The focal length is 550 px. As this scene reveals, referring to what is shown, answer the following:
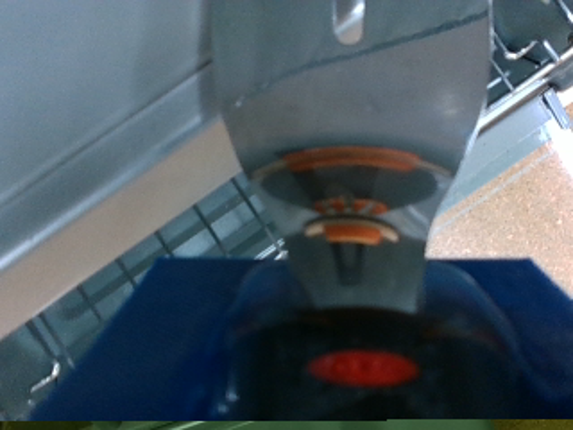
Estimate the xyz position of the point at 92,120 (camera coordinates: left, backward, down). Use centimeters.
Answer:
(3.6, -9.9, -1.7)

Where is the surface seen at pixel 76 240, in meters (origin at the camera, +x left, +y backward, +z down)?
(0.043, -0.108, 0.005)

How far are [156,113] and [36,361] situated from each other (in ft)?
0.52

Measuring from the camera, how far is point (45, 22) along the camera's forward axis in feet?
0.33

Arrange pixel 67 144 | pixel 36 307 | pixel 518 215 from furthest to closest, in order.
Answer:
pixel 518 215, pixel 36 307, pixel 67 144

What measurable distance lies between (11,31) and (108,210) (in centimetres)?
3.6

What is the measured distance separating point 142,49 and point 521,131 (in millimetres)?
224

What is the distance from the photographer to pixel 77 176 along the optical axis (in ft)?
0.33

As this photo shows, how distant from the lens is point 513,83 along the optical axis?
0.757 ft

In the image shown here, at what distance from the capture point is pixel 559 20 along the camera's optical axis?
214mm

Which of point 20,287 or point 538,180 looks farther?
point 538,180

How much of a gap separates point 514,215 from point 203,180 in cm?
27.5

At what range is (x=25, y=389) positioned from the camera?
215 millimetres

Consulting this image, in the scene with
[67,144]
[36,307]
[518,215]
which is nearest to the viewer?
[67,144]

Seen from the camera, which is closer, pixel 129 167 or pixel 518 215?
pixel 129 167

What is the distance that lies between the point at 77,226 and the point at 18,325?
3.4cm

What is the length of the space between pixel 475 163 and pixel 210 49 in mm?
204

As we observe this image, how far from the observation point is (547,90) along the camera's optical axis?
0.27 metres

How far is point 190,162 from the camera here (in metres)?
0.10

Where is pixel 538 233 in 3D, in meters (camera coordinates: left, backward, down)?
(-0.149, -0.340, 0.012)

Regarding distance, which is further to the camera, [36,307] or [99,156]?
[36,307]

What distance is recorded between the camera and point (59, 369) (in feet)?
0.71

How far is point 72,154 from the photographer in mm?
100
